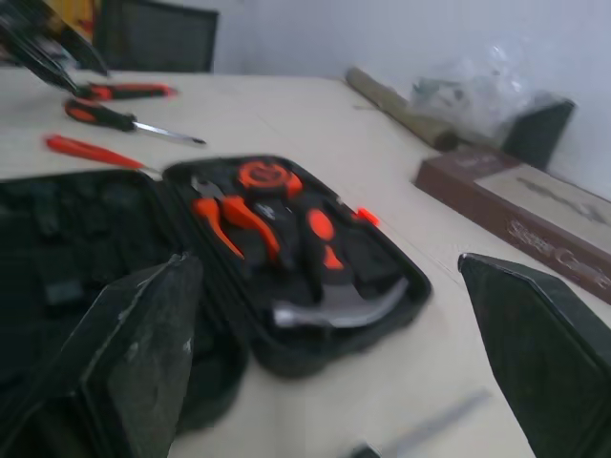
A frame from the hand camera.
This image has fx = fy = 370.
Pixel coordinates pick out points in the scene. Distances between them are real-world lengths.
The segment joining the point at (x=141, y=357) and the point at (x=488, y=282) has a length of 7.3 centimeters.
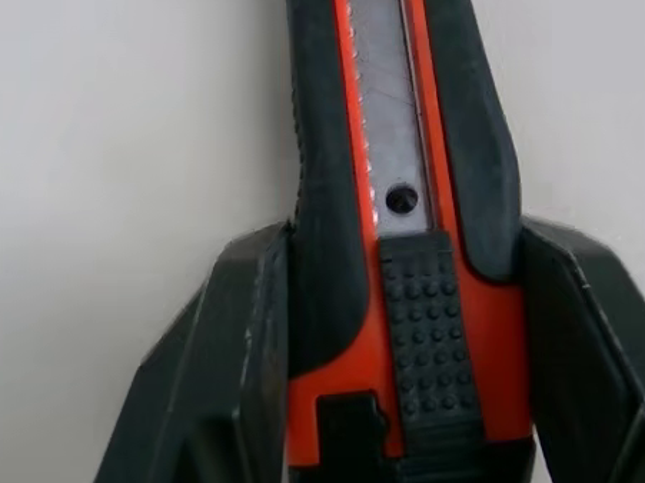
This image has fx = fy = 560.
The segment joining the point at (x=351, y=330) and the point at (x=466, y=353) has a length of 1.6 centimeters.
